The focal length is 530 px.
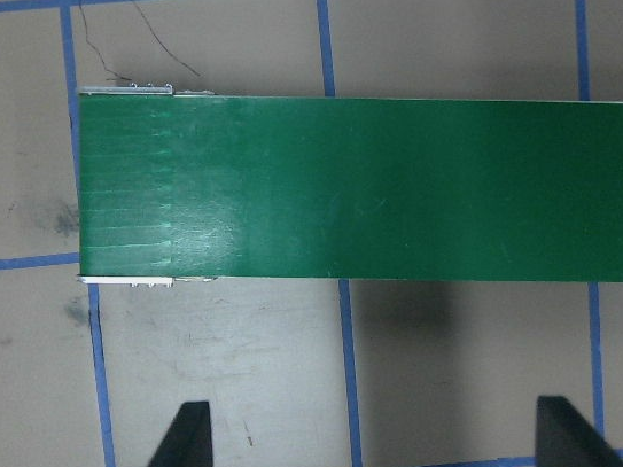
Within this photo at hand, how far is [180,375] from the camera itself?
0.530 m

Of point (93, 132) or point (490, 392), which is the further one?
point (490, 392)

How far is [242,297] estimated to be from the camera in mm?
522

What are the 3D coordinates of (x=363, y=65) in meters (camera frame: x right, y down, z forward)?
(0.049, -0.160, 0.501)

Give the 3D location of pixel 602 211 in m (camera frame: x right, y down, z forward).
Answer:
(0.247, -0.018, 0.440)

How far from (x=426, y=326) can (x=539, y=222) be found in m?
0.150

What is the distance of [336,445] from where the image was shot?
53.1cm

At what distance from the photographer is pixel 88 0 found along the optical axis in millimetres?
503

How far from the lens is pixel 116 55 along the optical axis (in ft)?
1.662

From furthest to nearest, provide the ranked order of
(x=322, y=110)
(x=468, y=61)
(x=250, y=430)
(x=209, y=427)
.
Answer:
(x=250, y=430) > (x=468, y=61) > (x=322, y=110) > (x=209, y=427)

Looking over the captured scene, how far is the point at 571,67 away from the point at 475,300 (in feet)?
0.797

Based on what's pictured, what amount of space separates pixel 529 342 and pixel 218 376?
0.307 metres

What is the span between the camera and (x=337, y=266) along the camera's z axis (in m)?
0.445

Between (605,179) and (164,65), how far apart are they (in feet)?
1.346

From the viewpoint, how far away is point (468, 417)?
1.724 feet

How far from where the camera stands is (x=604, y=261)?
44.2 centimetres

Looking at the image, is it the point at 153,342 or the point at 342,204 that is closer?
the point at 342,204

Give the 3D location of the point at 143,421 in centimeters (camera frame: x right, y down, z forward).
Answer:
(-16.5, 18.5, 53.4)

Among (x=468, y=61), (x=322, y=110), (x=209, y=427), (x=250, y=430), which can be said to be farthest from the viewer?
(x=250, y=430)

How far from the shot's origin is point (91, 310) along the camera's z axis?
52.7cm

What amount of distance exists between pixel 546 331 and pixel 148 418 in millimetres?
401

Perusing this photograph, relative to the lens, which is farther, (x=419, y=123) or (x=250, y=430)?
(x=250, y=430)

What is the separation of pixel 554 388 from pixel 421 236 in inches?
8.85
